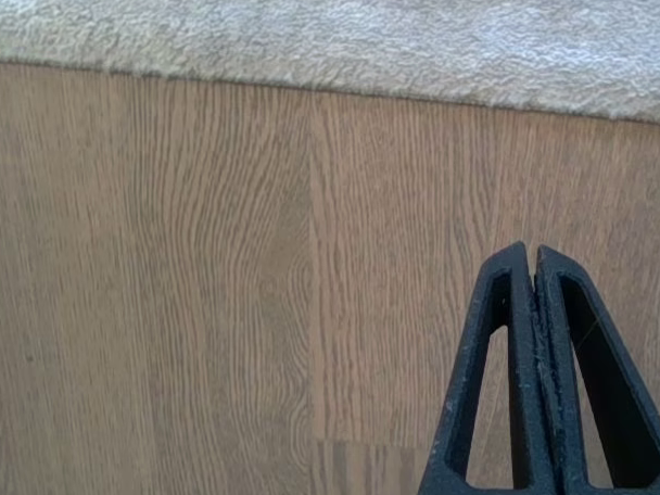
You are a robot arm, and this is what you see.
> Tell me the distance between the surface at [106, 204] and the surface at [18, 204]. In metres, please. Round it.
They're about 0.07m apart.
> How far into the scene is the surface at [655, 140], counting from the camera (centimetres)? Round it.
Looks like 45cm.
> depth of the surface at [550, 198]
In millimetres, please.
474mm from the camera.
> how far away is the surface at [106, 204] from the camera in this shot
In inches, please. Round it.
It's roughly 22in from the lens.
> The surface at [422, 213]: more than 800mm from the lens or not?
No
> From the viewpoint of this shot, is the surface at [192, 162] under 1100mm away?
Yes
